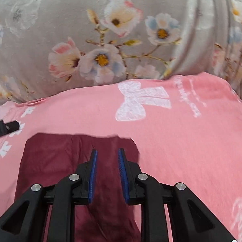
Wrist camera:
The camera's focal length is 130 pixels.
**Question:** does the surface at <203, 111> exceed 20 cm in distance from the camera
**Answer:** Yes

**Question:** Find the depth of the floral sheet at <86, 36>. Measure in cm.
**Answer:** Around 43.0 cm

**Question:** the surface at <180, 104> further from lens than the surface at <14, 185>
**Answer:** Yes

